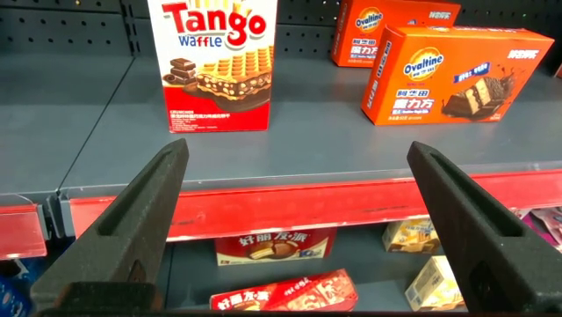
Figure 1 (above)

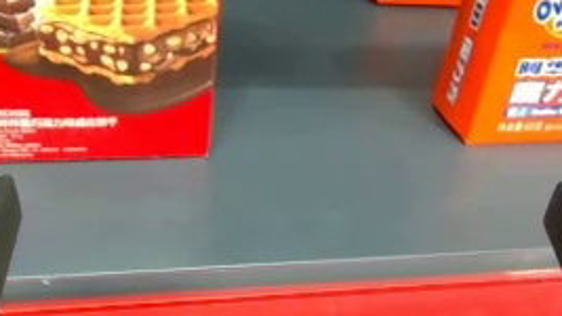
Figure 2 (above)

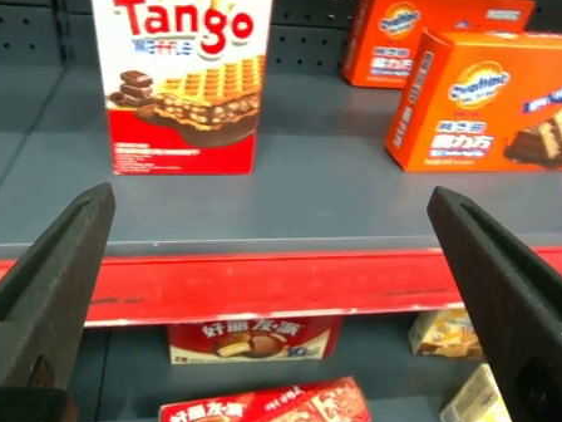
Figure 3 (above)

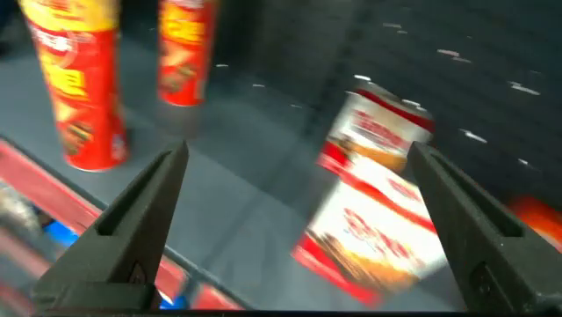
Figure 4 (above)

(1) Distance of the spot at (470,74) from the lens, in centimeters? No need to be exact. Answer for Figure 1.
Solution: 32 centimeters
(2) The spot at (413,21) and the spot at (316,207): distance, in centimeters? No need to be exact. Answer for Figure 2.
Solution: 25 centimeters
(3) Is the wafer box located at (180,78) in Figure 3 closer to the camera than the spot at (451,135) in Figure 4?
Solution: yep
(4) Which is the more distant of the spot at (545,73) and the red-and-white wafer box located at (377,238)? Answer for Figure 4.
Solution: the spot at (545,73)
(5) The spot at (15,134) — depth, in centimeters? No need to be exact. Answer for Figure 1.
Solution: 27 centimeters
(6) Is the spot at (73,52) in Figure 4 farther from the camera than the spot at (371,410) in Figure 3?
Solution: nope
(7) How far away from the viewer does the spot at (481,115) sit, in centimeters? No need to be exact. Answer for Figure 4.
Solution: 40 centimeters
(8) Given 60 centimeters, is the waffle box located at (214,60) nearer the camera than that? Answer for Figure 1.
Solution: yep
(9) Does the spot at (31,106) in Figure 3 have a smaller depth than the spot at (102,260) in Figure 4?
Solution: nope
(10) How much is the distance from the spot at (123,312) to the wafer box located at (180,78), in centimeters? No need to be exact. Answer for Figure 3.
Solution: 16 centimeters
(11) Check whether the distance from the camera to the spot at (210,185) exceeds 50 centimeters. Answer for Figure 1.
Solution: nope
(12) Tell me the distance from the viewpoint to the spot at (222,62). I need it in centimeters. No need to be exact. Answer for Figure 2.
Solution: 40 centimeters
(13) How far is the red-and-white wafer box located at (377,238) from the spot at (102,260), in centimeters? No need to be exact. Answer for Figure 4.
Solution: 26 centimeters
